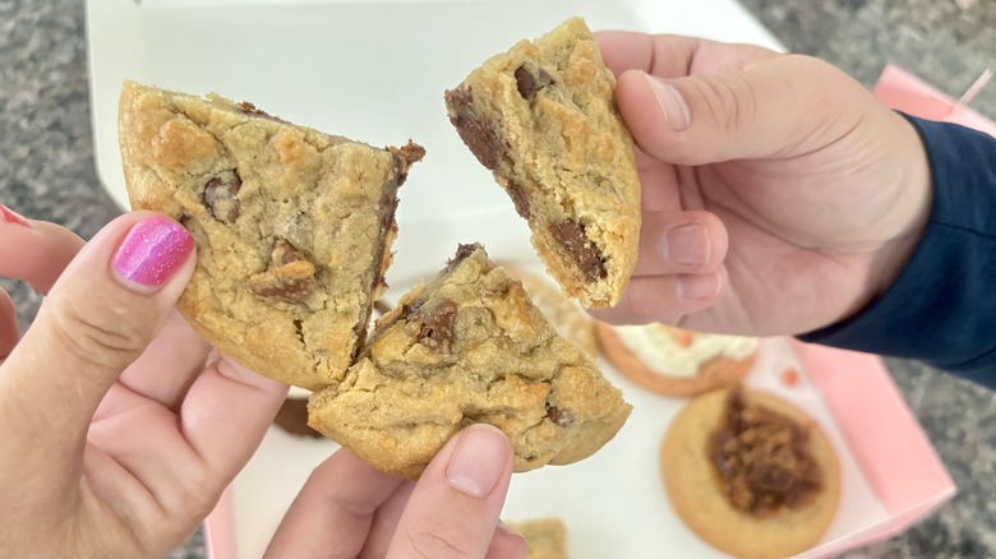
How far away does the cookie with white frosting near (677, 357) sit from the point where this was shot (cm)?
43.6
